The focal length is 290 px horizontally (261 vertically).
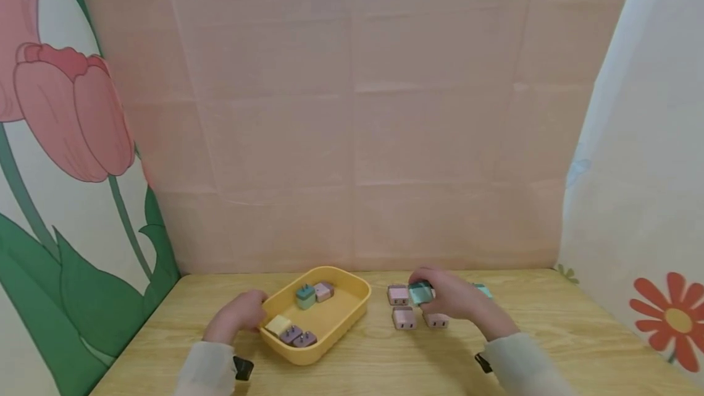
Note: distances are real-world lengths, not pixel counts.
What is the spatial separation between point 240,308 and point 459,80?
62.6 centimetres

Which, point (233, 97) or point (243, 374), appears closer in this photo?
point (243, 374)

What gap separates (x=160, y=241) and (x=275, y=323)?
1.252 feet

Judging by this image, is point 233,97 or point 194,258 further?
point 194,258

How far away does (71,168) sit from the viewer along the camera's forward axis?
467 millimetres

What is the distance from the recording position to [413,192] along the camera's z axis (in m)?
0.714

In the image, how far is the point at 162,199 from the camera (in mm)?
684

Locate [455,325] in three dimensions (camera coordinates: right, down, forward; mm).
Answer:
(209, 287, 614)

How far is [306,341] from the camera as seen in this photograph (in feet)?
1.712

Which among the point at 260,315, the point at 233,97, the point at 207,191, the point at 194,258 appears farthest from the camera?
the point at 194,258

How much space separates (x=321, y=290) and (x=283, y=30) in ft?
1.999

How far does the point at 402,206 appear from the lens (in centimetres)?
72.9

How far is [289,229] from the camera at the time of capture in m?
0.732

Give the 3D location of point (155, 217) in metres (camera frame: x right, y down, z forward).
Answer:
(-0.483, 0.053, 0.675)

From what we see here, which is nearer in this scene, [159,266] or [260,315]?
[260,315]

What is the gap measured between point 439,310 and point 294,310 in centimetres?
31.6

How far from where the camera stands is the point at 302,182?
2.222ft

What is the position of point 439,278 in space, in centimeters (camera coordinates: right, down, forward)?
(14.7, 15.2, 51.3)

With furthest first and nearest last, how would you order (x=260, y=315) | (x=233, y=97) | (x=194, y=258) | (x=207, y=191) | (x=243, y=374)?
(x=194, y=258) > (x=207, y=191) > (x=233, y=97) > (x=260, y=315) > (x=243, y=374)

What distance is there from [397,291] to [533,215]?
0.397m

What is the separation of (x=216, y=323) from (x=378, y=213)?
439mm

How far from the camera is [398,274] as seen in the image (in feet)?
2.648

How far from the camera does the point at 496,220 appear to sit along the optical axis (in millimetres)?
762
